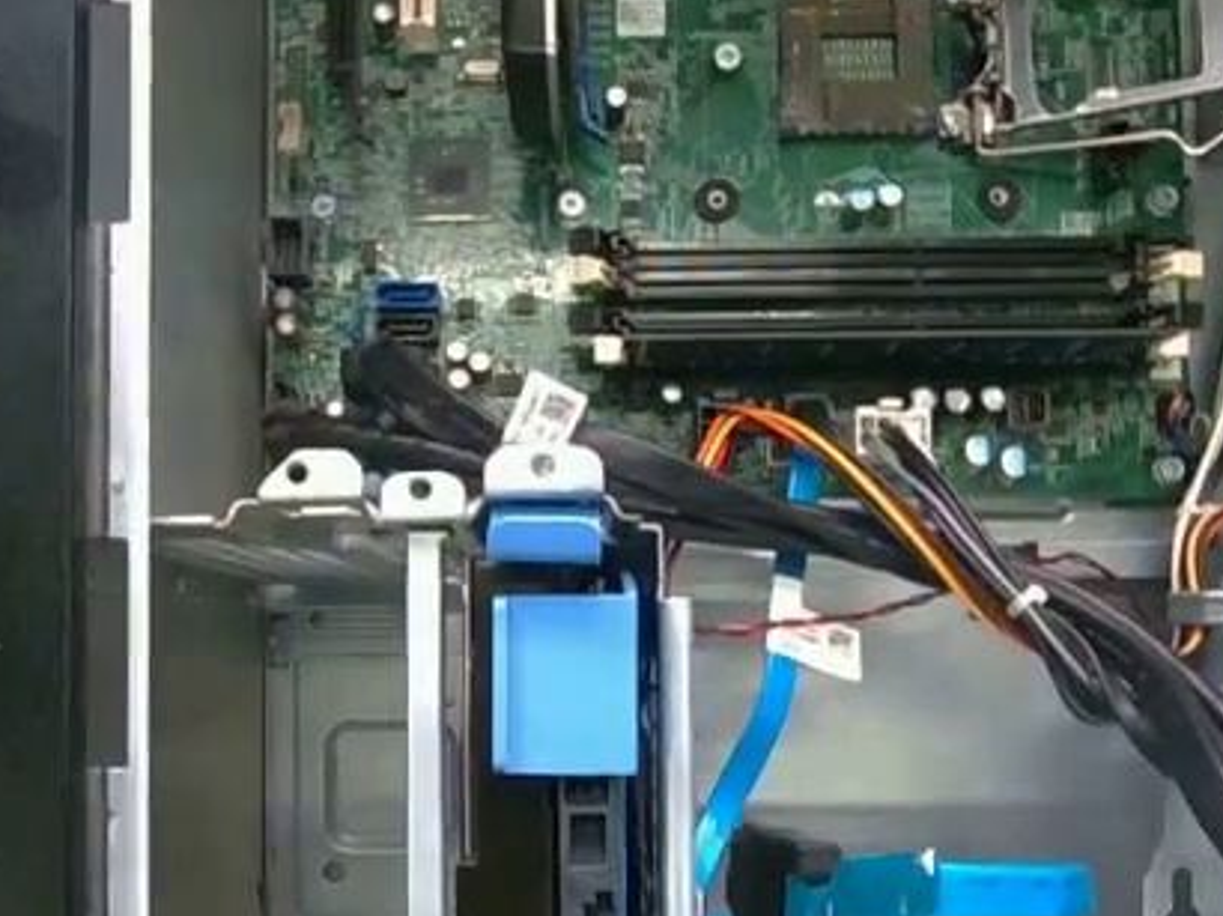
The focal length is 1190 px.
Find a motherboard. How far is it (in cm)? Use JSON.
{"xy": [642, 147], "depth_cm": 31.4}
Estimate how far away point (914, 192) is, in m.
0.312
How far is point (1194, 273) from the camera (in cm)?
29.2
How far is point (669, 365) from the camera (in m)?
0.309
